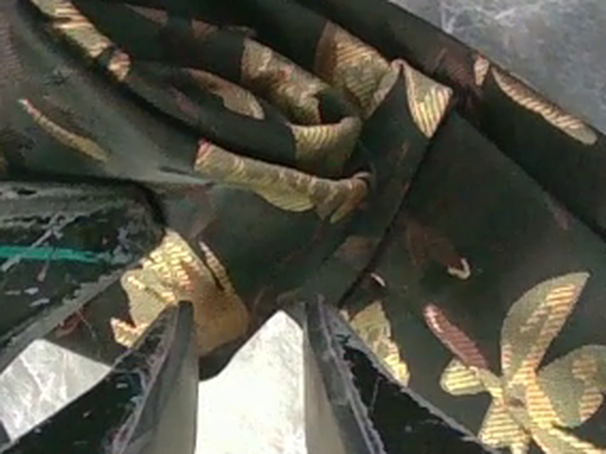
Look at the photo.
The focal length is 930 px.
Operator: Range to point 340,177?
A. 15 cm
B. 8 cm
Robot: A
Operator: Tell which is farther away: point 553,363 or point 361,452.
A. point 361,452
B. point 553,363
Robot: B
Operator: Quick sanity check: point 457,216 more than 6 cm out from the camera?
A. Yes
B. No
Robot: A
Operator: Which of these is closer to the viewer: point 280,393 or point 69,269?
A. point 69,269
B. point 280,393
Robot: A
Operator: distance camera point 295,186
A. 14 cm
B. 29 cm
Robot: A
